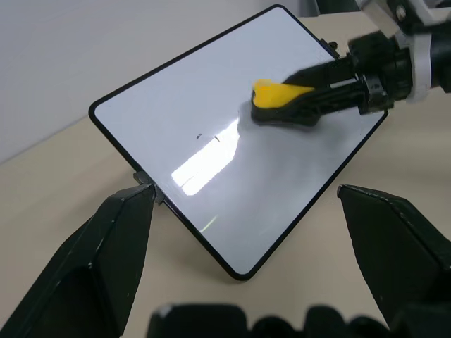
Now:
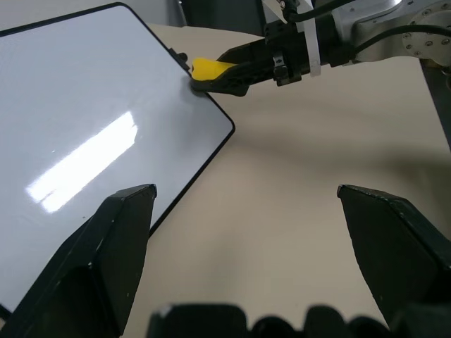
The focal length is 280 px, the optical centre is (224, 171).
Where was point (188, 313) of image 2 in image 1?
on the gripper
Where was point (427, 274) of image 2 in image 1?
on the gripper
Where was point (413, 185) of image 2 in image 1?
out of view
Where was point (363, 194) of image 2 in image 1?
on the gripper
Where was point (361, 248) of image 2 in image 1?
on the gripper
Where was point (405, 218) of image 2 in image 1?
on the gripper
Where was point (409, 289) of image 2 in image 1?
on the gripper
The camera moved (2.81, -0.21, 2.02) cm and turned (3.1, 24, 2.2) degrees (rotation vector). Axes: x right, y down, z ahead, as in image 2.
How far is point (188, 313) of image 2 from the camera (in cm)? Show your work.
Match in image 1: it moves with the camera, so can't triangulate
Estimated depth ≈ 5.2 cm
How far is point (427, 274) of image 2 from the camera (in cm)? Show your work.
Match in image 1: it moves with the camera, so can't triangulate
Estimated depth ≈ 6.1 cm
